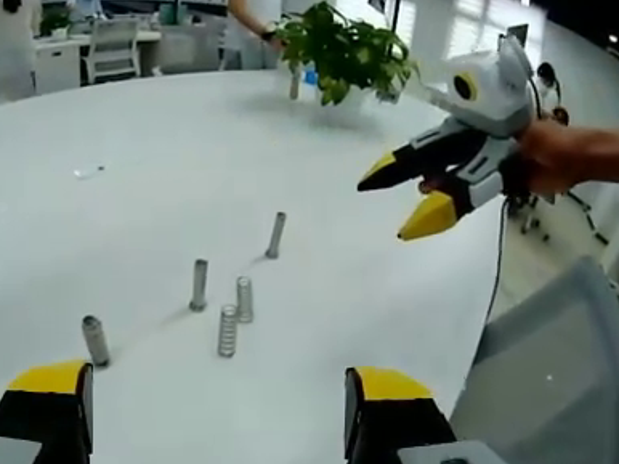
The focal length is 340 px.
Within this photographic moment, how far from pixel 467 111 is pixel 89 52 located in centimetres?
302.8

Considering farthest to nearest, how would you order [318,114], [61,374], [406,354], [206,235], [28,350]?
[318,114] → [206,235] → [406,354] → [28,350] → [61,374]

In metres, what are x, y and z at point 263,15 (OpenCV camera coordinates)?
(-0.169, -1.057, 1.414)

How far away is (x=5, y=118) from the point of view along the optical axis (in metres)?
0.56

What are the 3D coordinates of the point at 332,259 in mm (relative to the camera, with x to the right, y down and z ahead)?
(30, 34, 425)

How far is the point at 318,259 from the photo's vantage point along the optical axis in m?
0.42

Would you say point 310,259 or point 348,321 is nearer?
point 348,321

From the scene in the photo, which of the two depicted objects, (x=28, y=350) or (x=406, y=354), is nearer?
(x=28, y=350)

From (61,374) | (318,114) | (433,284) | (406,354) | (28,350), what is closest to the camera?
(61,374)

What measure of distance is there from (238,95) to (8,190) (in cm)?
77.3

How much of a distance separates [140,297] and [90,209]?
17.7 centimetres

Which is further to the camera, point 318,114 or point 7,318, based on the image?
point 318,114

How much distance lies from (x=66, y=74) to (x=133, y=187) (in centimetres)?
261.4

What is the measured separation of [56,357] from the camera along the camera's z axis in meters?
0.21

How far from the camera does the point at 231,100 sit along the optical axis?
0.93 meters

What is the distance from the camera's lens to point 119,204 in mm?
403

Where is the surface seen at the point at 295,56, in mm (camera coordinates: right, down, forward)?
(-18, -480, 853)

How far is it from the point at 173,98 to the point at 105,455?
903 millimetres

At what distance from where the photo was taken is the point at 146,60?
262.3 cm

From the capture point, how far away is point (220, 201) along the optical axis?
469 millimetres

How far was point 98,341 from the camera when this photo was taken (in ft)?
0.68

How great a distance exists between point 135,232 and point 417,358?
0.35 meters

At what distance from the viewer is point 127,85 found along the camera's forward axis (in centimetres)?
91.3
